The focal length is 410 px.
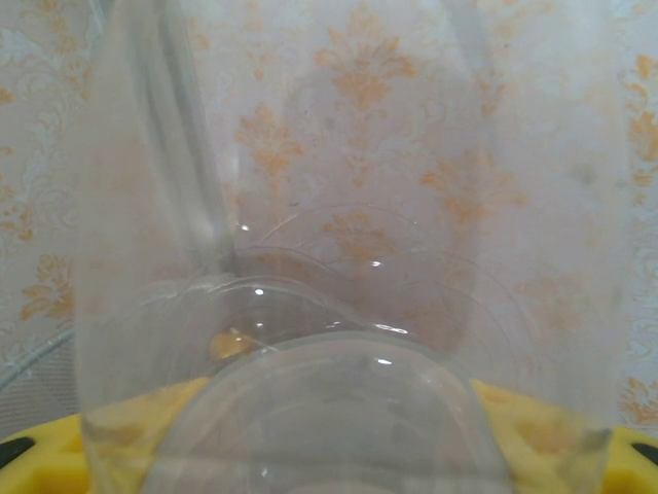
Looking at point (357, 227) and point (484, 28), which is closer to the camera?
point (484, 28)

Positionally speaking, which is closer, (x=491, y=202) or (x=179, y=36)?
(x=491, y=202)

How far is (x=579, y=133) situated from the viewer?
0.620 feet

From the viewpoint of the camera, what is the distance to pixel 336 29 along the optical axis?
21.6cm

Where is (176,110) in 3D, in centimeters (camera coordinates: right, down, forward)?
(-10.4, -9.7, 28.4)

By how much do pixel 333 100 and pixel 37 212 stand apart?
0.196 metres

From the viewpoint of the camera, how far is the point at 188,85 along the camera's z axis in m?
0.279

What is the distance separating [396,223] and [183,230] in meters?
0.177

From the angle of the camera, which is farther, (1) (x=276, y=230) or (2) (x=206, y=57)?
(1) (x=276, y=230)

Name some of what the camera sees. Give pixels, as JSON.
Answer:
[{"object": "clear red-cap bottle", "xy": [339, 310]}]

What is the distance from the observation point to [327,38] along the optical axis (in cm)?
22.2

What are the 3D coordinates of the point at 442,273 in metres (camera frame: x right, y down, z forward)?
(0.082, 0.018, 0.280)

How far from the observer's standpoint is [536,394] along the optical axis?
29.3 cm

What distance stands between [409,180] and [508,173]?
0.187ft

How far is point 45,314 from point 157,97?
0.546ft

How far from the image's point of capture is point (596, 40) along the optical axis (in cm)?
16.6

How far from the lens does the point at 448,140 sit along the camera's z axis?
0.223 meters

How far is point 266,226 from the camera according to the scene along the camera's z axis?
0.340m
